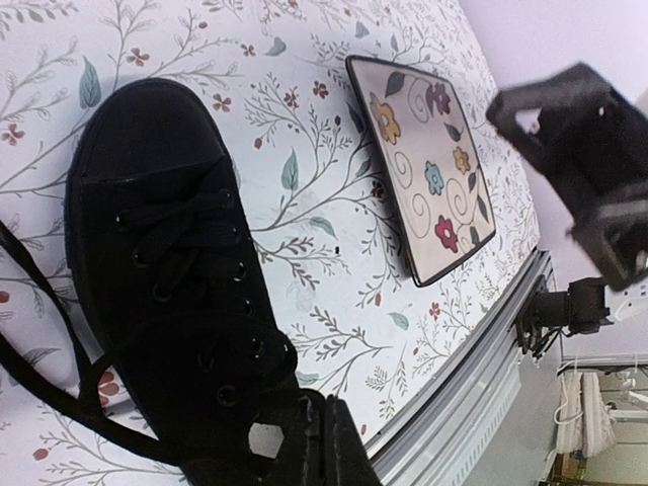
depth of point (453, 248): 32.7cm.
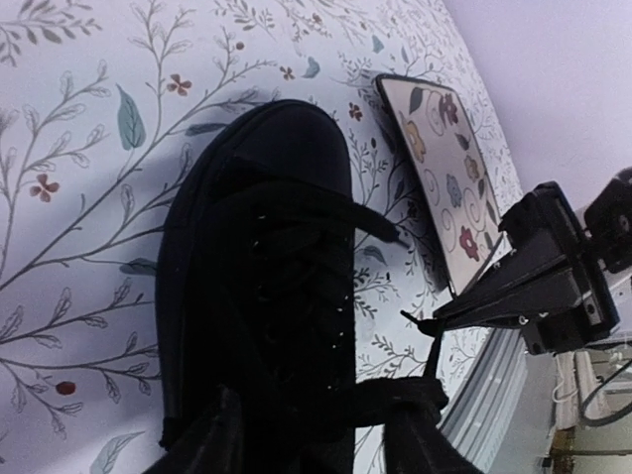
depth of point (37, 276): 9.8cm.
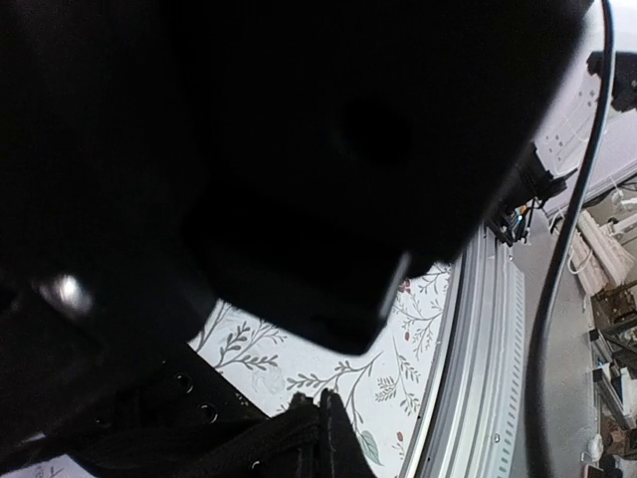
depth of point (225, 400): 13.5cm.
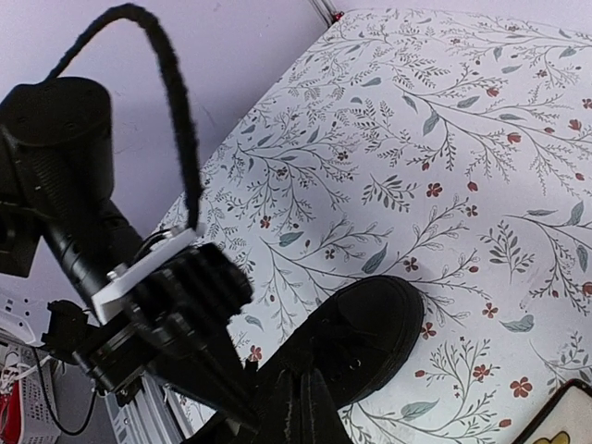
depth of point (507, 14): 32.3cm.
